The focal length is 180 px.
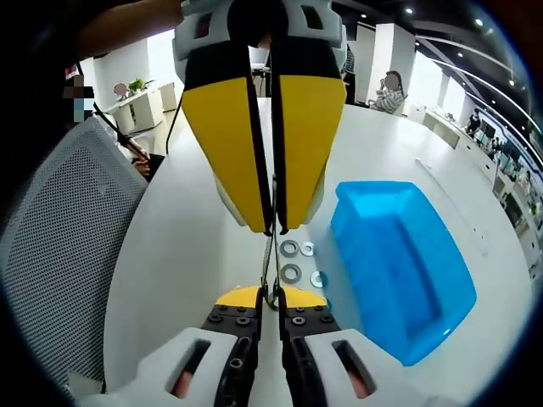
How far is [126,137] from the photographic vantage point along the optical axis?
64.9 centimetres

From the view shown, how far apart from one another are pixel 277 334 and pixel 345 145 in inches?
13.86

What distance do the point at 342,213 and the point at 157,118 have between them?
3.602 metres

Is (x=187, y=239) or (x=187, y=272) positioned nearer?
(x=187, y=272)

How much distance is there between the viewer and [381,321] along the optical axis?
9.1 cm

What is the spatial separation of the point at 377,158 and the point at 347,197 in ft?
0.781

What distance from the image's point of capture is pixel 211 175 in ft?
0.823

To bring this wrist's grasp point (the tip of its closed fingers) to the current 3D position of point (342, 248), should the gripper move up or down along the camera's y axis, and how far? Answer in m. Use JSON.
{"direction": "up", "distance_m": 0.021}

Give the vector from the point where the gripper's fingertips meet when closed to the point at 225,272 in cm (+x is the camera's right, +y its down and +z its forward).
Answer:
(-4.7, -0.2, 2.6)

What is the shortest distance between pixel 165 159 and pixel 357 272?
0.346 metres

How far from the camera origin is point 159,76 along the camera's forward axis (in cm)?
255.1

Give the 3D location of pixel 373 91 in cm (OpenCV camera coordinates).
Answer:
(231.2, -264.0, 298.0)

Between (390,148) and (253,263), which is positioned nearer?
(253,263)

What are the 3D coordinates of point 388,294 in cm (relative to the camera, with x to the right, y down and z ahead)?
(7.6, 5.8, 9.0)

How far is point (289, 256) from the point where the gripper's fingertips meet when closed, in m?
0.044

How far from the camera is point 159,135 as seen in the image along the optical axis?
2188 millimetres

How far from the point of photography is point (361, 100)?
10.910 feet

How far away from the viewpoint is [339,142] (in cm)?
34.5

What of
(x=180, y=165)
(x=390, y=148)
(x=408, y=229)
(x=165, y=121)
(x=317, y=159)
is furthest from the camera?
(x=165, y=121)

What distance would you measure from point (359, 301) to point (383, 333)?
0.043m

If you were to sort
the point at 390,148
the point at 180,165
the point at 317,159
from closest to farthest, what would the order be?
the point at 317,159 < the point at 180,165 < the point at 390,148

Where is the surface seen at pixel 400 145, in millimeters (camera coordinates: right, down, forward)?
(353, -172, 383)

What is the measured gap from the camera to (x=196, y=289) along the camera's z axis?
0.452ft

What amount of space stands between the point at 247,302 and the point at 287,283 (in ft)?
0.222

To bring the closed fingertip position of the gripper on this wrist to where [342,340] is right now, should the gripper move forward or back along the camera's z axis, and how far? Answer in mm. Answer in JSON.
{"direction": "back", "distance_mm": 75}

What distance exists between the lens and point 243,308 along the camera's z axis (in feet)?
0.258

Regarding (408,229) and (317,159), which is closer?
(317,159)
